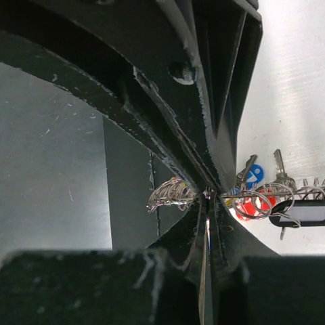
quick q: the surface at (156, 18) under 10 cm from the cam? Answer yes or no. yes
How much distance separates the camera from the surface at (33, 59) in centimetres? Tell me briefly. 8.1 cm.
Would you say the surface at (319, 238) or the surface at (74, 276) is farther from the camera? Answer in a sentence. That would be the surface at (319, 238).
